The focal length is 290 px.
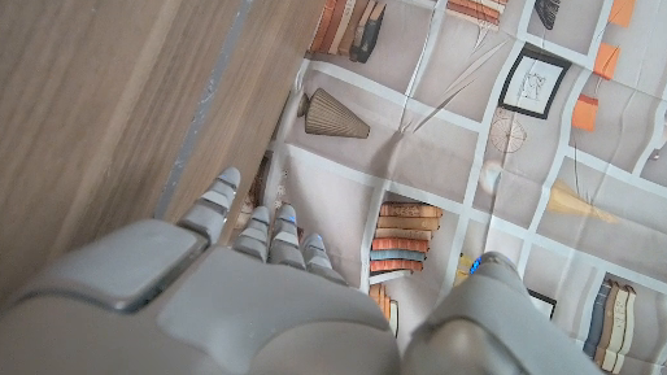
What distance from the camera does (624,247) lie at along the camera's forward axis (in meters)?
0.567

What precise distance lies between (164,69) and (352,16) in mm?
440

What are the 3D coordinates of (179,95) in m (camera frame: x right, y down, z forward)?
(-0.108, -0.059, 0.200)

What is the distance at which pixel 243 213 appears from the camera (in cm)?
50.2

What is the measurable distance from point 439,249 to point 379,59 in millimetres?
330

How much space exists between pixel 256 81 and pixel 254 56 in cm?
3.3

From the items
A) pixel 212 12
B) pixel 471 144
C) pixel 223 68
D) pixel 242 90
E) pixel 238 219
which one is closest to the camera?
pixel 212 12

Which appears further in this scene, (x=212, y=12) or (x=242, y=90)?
(x=242, y=90)

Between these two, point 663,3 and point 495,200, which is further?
point 663,3

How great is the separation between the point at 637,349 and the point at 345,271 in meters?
0.568

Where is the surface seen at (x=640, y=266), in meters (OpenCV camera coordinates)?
(0.579, 0.140, 0.570)

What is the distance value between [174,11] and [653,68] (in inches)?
31.68

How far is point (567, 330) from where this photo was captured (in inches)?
21.89

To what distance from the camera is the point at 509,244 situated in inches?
20.85

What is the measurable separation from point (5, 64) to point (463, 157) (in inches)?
22.03

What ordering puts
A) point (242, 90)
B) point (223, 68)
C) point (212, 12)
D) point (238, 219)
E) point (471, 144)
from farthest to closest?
point (471, 144) > point (238, 219) > point (242, 90) > point (223, 68) > point (212, 12)

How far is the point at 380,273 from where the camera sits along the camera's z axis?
20.83 inches

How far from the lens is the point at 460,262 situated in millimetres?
511

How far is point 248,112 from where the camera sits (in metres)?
0.346

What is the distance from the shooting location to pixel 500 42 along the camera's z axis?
21.55 inches

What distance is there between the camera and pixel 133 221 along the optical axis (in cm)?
19.8

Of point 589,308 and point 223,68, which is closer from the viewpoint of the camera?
point 223,68

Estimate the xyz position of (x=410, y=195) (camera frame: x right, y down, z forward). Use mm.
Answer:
(136, 14, 522)
